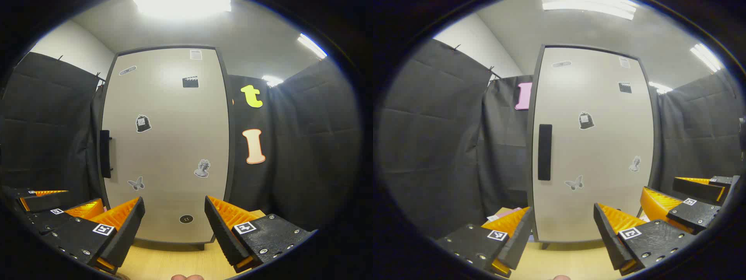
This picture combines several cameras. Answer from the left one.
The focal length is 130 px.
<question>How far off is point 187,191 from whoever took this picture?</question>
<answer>Looks like 307 mm.</answer>
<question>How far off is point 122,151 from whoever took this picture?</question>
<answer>Looks like 310 mm.</answer>
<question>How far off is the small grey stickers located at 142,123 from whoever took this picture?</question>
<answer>Looks like 311 mm.</answer>
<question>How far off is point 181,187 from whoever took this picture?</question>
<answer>Looks like 308 mm.</answer>
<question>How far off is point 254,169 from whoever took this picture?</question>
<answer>Looks like 853 mm.</answer>
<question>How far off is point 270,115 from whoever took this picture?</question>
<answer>Looks like 834 mm.</answer>
